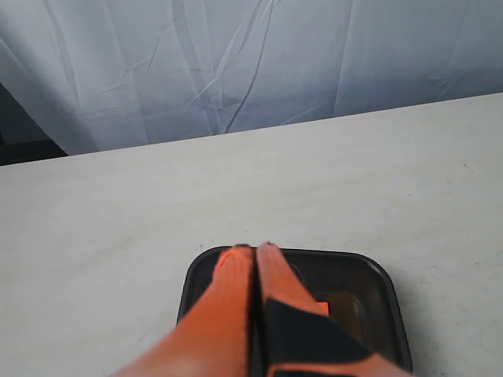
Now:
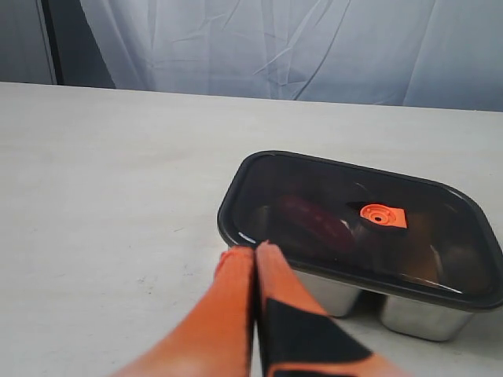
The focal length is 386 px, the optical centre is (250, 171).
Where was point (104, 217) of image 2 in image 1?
[72, 341]
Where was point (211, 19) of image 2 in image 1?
[133, 67]
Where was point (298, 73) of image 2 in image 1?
[230, 97]
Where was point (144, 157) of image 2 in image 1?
[96, 252]
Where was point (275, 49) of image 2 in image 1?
[203, 81]
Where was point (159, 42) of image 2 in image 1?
[84, 96]
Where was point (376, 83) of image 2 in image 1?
[306, 92]
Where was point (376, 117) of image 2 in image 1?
[309, 139]
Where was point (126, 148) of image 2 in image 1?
[76, 244]
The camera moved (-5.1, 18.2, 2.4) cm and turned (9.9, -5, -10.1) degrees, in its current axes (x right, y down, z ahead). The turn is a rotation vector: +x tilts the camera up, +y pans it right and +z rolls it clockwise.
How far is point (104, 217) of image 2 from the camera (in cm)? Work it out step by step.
Match in image 1: (72, 341)
Lens distortion: small
Without the rotation = (72, 341) rotated by (-9.9, 5, 10.1) degrees = (64, 384)
Parallax in y = 384 − 217 = 167 px
Pixels from centre = 384 − 171 = 213 px
Depth = (focal length × move down − pixels from centre × move ahead) ÷ parallax = (386 × 18.2 − 213 × 2.4) ÷ 167 = (7025.2 − 511.2) ÷ 167 = 6514 ÷ 167 = 39.0 cm
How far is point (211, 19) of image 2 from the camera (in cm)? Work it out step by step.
Match in image 1: (133, 67)
Lens distortion: small
Without the rotation = (133, 67) rotated by (-9.9, 5, 10.1) degrees = (185, 122)
Parallax in y = 122 − 19 = 103 px
Pixels from centre = 122 − 171 = -49 px
Depth = (focal length × move down − pixels from centre × move ahead) ÷ parallax = (386 × 18.2 − (-49) × 2.4) ÷ 103 = (7025.2 − (-117.6)) ÷ 103 = 7142.8 ÷ 103 = 69.3 cm
